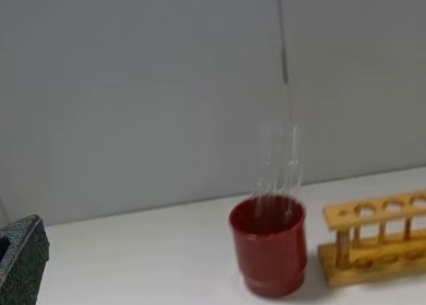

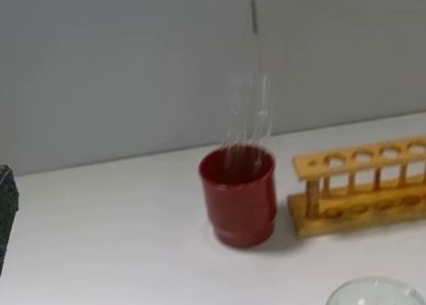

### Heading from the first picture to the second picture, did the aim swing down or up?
down

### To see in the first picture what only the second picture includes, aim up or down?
down

